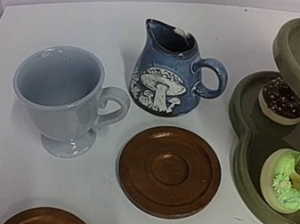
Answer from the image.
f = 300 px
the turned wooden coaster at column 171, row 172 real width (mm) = 110
